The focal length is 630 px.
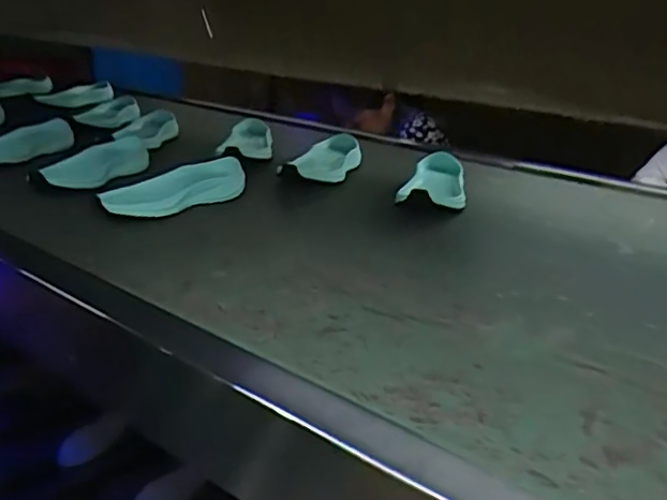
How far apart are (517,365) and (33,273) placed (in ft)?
1.383

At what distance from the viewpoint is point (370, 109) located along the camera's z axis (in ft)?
5.216

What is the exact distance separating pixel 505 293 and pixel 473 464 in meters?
0.241

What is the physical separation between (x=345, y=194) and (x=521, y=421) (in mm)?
516

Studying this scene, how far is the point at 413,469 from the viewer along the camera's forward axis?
357mm

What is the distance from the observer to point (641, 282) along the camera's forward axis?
0.615 m

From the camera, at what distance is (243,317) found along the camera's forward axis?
0.524 meters

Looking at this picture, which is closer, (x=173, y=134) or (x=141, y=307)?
(x=141, y=307)

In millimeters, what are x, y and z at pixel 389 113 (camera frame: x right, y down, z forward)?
(148, -360, 1652)

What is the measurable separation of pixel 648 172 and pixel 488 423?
1089 mm

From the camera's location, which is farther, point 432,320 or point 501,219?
point 501,219

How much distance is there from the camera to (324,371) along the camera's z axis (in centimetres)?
45.1

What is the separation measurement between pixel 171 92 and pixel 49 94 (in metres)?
0.310

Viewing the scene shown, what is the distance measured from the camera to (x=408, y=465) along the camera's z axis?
0.359 m

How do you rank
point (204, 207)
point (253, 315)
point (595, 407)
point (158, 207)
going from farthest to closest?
1. point (204, 207)
2. point (158, 207)
3. point (253, 315)
4. point (595, 407)

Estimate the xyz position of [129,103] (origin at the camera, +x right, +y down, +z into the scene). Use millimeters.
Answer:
(-417, -299, 1281)

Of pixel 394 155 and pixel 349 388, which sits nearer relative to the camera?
pixel 349 388

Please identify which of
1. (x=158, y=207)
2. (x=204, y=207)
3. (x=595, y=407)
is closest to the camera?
(x=595, y=407)

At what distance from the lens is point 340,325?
514 millimetres

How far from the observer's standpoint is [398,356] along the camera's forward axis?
47.2cm

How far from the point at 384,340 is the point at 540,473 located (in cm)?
16.6

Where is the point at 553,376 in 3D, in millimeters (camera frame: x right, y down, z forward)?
(161, 92, 458)

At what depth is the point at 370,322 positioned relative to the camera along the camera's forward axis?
1.709 feet
